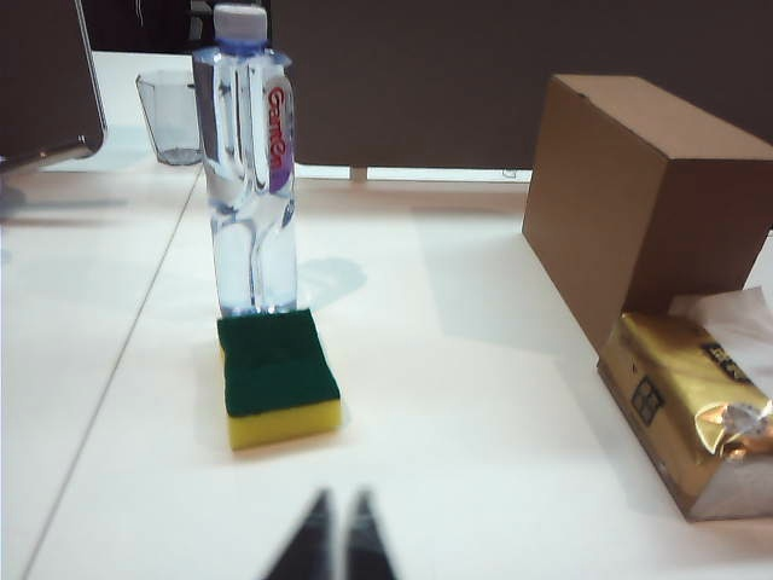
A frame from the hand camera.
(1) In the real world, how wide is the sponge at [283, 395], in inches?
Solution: Around 2.6 inches across.
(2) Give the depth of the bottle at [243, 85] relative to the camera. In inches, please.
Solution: About 13.3 inches from the camera.
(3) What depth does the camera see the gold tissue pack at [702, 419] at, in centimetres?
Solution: Its depth is about 32.1 centimetres.
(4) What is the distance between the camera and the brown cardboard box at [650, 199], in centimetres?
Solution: Depth: 36.8 centimetres.
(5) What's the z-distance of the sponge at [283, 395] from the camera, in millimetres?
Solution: The camera is 346 millimetres from the sponge at [283, 395].
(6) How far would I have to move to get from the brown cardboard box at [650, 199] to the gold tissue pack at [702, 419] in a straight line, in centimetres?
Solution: The distance is about 14.4 centimetres.
